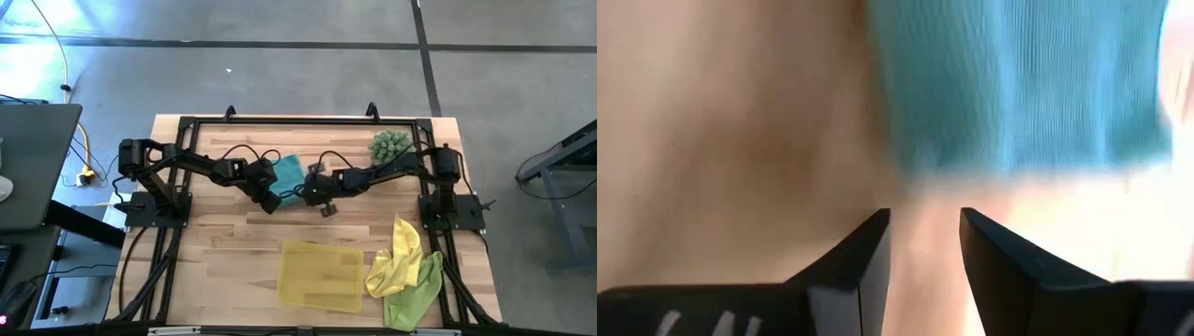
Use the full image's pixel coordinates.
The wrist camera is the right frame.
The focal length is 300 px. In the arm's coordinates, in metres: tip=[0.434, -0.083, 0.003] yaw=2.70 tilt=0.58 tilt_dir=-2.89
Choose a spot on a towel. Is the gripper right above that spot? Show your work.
Towel: pixel (1017, 85)
Spot straight below the gripper: (917, 217)
Gap right in the image: about 0.048 m
Gap up in the image: about 0.056 m
Image right, in the arm's axes = (cos(yaw), sin(yaw)) = (cos(2.70), sin(2.70)) = (-0.904, 0.427)
Image up, in the arm's axes = (-sin(yaw), cos(yaw)) = (-0.427, -0.904)
Move = gap right * image right + gap up * image up = 0.048 * (-0.904, 0.427) + 0.056 * (-0.427, -0.904) = (-0.067, -0.030) m
Target = tip + move = (0.434, -0.083) + (-0.067, -0.030) = (0.367, -0.113) m
Length of the move = sqrt((-0.067)^2 + (-0.030)^2) = 0.073 m
Lined up (within 0.02 m)? 0.073 >= 0.02, so no
